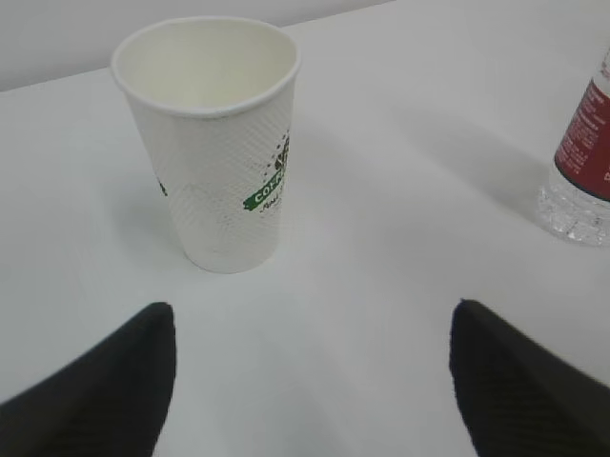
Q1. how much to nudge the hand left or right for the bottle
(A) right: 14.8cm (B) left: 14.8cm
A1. (A) right: 14.8cm

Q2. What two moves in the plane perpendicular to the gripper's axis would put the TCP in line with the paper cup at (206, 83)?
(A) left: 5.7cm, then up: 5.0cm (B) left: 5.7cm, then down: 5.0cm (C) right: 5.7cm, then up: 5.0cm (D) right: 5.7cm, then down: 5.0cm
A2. (A) left: 5.7cm, then up: 5.0cm

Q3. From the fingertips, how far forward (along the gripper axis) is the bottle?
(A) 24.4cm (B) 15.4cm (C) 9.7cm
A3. (B) 15.4cm

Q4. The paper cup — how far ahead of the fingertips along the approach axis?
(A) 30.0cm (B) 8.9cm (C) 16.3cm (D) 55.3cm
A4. (C) 16.3cm

